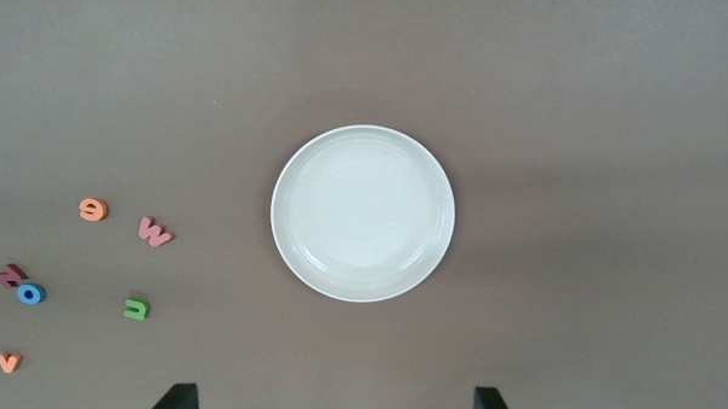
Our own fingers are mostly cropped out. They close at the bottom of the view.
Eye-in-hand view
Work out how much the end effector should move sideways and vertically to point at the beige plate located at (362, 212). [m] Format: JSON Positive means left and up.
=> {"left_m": -0.005, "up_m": 0.034}
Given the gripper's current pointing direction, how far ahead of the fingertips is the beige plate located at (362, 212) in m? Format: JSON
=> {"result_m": 0.366}
